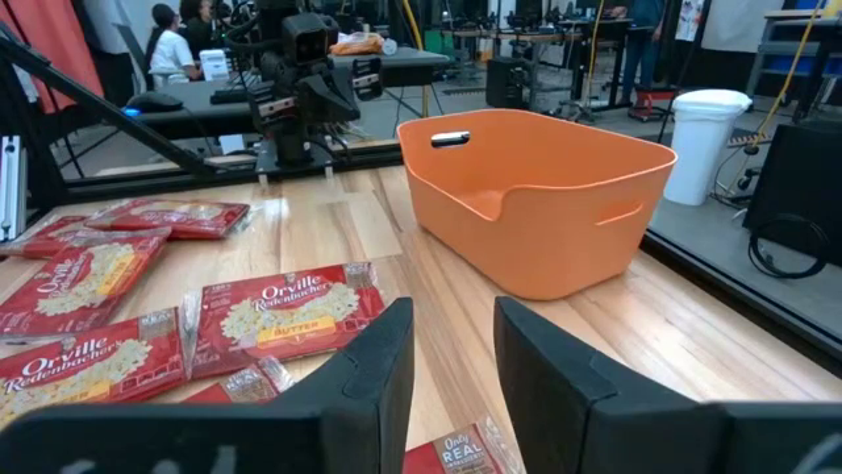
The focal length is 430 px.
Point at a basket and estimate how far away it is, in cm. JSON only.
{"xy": [536, 188], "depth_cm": 32.2}
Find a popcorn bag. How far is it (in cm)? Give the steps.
Position in the image: (291, 315)
Edges: (199, 332), (381, 299)
Apparent size = sqrt((381 - 199)^2 + (332 - 299)^2) = 185 px
Actual size: about 15.5 cm
Depth = focal length * actual size / apparent size = 430 * 15.5 / 185 = 36.0 cm
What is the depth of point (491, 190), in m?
0.586
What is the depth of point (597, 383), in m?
0.063
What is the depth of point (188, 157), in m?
0.673
